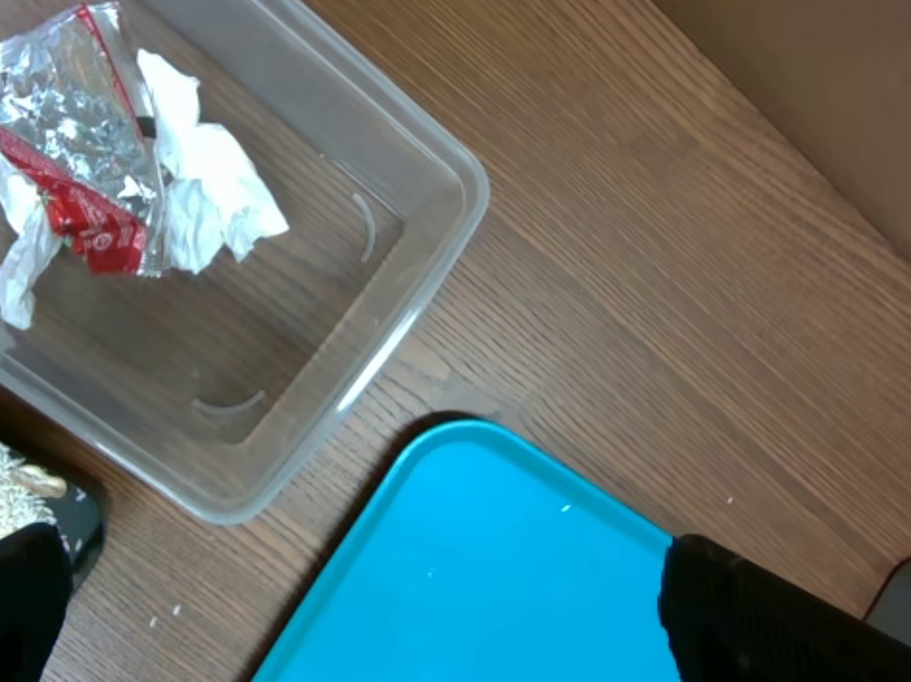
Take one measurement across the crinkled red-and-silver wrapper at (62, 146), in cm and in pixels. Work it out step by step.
Actual size ≈ 10.8 cm
Endpoints: (23, 33), (107, 272)
Apparent size = √((107 - 23)² + (272 - 33)²) = 253 px
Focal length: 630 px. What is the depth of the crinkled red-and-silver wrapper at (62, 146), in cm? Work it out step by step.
Distance from the camera = focal length × actual size / apparent size = 630 × 10.8 / 253 = 26.9 cm
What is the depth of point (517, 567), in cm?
36.8
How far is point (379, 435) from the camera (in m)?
0.356
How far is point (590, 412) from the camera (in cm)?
37.8
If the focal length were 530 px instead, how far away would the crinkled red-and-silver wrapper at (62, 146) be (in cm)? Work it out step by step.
Distance from the camera = focal length × actual size / apparent size = 530 × 10.8 / 253 = 22.6 cm
